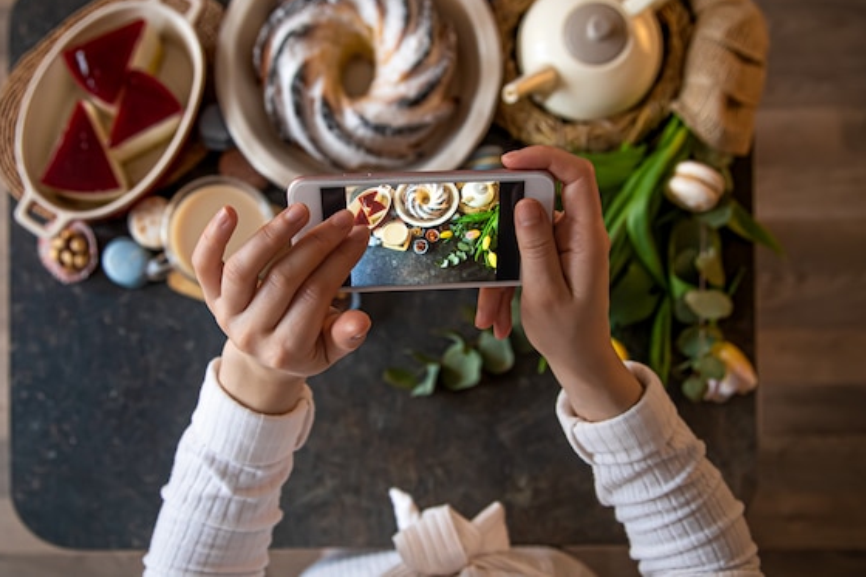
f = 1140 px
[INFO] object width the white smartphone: 60mm
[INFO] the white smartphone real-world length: 138mm
